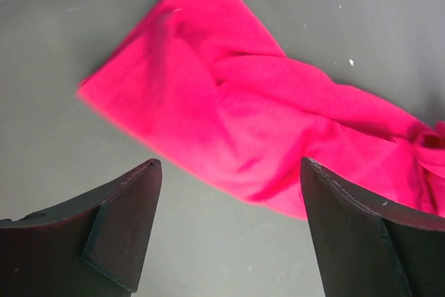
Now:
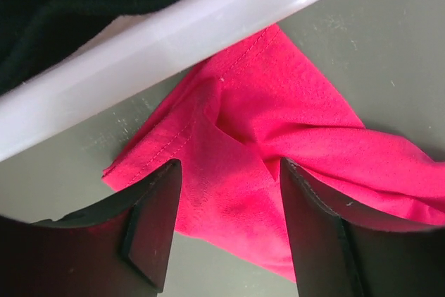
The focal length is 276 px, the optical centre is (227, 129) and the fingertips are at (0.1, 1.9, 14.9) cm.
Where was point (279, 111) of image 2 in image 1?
[222, 39]
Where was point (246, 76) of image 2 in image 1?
[195, 8]
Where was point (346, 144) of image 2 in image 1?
[274, 68]
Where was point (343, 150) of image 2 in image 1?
[272, 73]
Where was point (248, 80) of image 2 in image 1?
[197, 11]
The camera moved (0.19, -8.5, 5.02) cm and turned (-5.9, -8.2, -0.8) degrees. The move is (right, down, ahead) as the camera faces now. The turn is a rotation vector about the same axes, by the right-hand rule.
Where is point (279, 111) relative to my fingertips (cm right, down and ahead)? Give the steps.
In image 1: (222, 39)
Lens distortion: small
Without the rotation = (222, 39) rotated by (5.9, 8.2, 0.8) degrees = (264, 6)
Shift in y = 6 - 111 = -105 px
Pixels from centre = 6 - 129 = -123 px
Depth = (focal length * move down - pixels from centre * move ahead) / shift = (276 * (-8.5) - (-123) * 5.02) / (-105) = (-2346 - (-617.46)) / (-105) = -1728.54 / (-105) = 16.5 cm
Right of the camera = (x - centre x) * depth / focal length = (279 - 227) * 16.5 / 276 = 3.1 cm
Down from the camera = (y - centre y) * depth / focal length = (111 - 129) * 16.5 / 276 = -1.1 cm
From the fingertips = (right, down, depth) - fingertips = (3.1, -1.1, 16.5) - (0.1, 1.9, 14.9) = (3.0, -3.0, 1.6) cm
If I closed now, would that point be between the fingertips? no
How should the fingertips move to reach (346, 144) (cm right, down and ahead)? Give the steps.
In image 1: (274, 68)
Lens distortion: small
Without the rotation = (274, 68) rotated by (5.9, 8.2, 0.8) degrees = (319, 35)
Shift in y = 35 - 144 = -109 px
Pixels from centre = 35 - 129 = -94 px
Depth = (focal length * move down - pixels from centre * move ahead) / shift = (276 * (-8.5) - (-94) * 5.02) / (-109) = (-2346 - (-471.88)) / (-109) = -1874.12 / (-109) = 17.2 cm
Right of the camera = (x - centre x) * depth / focal length = (346 - 227) * 17.2 / 276 = 7.4 cm
Down from the camera = (y - centre y) * depth / focal length = (144 - 129) * 17.2 / 276 = 0.9 cm
From the fingertips = (right, down, depth) - fingertips = (7.4, 0.9, 17.2) - (0.1, 1.9, 14.9) = (7.3, -1.0, 2.3) cm
If I closed now, would that point be between the fingertips? no
